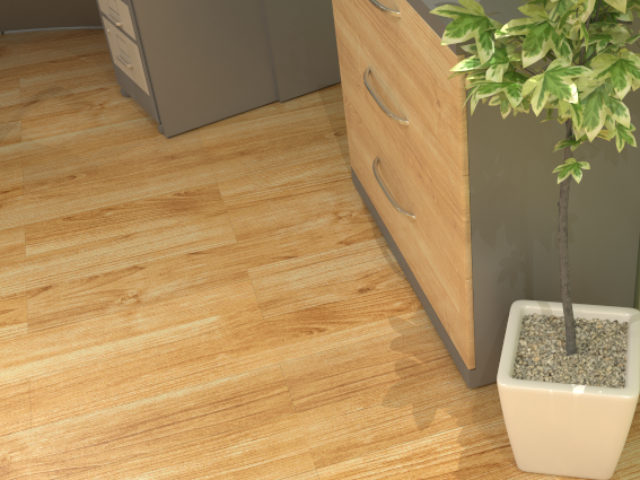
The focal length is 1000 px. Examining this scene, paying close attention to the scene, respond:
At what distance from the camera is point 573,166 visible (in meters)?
1.76

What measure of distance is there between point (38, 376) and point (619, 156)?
166 cm

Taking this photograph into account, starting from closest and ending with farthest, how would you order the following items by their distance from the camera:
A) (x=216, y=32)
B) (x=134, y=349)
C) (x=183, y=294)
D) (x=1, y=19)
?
(x=134, y=349) → (x=183, y=294) → (x=216, y=32) → (x=1, y=19)

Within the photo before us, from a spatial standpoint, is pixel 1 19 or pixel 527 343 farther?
pixel 1 19

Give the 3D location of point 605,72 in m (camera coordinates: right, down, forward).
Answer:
(0.47, -0.28, 1.63)

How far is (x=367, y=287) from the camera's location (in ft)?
9.75

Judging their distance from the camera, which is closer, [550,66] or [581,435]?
[550,66]

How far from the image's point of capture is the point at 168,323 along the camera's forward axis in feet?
9.65

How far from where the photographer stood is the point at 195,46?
12.3ft

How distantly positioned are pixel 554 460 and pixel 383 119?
1069mm

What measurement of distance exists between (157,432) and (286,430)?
1.09 ft

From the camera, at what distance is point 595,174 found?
7.48ft

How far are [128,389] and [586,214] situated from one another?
1.29 metres

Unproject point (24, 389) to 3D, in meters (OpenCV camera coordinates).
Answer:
(-0.80, 0.40, 2.78)

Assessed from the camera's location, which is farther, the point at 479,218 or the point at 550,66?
the point at 479,218

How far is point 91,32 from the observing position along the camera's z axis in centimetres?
484

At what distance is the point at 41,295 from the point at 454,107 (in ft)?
5.18

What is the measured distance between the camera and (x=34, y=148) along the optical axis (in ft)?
12.9

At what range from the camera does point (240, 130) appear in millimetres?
3874

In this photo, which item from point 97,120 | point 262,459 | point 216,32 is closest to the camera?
point 262,459

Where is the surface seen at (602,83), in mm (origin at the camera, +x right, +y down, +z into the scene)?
(482, -269, 1687)

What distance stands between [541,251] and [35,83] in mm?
2787

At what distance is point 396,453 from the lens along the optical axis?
7.90 ft
